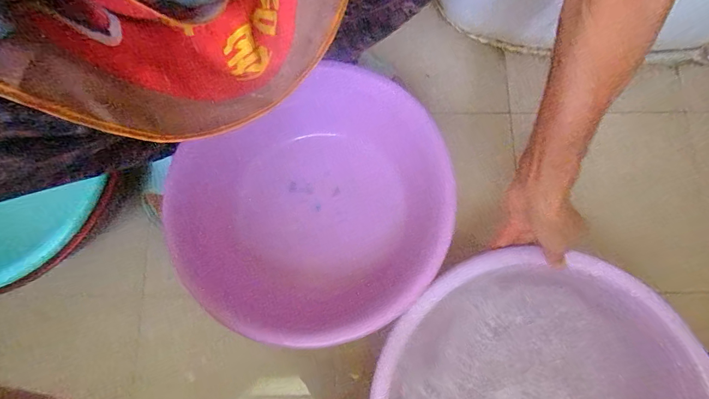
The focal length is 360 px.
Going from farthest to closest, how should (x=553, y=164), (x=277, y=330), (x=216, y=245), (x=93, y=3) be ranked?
(x=216, y=245)
(x=277, y=330)
(x=553, y=164)
(x=93, y=3)

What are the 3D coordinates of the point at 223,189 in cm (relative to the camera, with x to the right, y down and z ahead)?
(-19.0, -1.5, 52.8)

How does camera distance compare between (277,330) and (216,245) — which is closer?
(277,330)

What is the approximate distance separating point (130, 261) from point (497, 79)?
68.9cm

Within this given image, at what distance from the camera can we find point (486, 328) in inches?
17.46

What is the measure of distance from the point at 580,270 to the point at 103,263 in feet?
2.233

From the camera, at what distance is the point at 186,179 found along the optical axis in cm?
49.9

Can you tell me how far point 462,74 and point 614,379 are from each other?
1.627 feet

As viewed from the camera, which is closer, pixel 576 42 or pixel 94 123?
pixel 94 123

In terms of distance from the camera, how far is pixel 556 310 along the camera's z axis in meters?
0.449

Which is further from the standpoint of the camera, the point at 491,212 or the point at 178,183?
the point at 491,212

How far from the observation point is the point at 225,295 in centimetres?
45.6

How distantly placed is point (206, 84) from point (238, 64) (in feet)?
0.154

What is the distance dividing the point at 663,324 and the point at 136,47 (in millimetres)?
615

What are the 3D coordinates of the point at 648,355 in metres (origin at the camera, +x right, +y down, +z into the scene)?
(0.346, 0.184, 0.427)

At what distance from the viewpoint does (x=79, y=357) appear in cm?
52.1

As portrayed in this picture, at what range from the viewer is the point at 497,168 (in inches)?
24.08

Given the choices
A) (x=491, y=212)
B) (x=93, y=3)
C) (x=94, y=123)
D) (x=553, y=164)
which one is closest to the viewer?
(x=94, y=123)

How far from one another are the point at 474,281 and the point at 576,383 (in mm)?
164

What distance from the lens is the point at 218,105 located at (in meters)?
0.277

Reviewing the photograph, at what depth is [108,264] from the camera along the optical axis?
1.870 ft

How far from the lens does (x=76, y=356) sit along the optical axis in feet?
1.705

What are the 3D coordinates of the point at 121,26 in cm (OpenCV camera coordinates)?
(-17.9, -13.3, 27.9)
